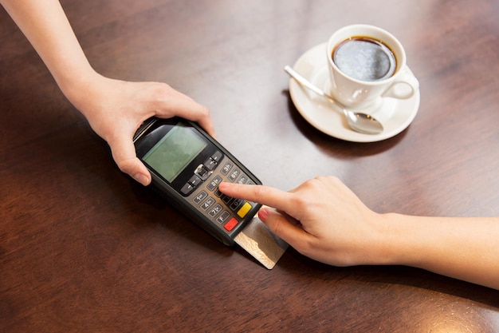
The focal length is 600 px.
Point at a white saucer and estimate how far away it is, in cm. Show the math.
Location: (334, 116)
Edge pixels: (289, 80), (404, 128)
Size in the image = √((404 − 289)² + (128 − 80)²) = 125 px
True size ≈ 14.0 cm
Distance = focal length × true size ÷ size in the image = 600 × 14.0 ÷ 125 = 67.2 cm
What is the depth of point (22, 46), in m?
0.719
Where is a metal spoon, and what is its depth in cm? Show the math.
Location: (350, 115)
Edge pixels: (284, 68), (379, 133)
Size in the image = √((379 − 284)² + (133 − 68)²) = 115 px
True size ≈ 12.8 cm
Distance = focal length × true size ÷ size in the image = 600 × 12.8 ÷ 115 = 66.8 cm
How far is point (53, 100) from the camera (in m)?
0.686
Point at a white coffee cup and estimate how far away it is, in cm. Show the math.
Location: (361, 85)
Edge pixels: (328, 43), (409, 97)
Size in the image = √((409 − 328)² + (97 − 43)²) = 97 px
True size ≈ 10.7 cm
Distance = focal length × true size ÷ size in the image = 600 × 10.7 ÷ 97 = 66.2 cm
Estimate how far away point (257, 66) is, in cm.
71.7
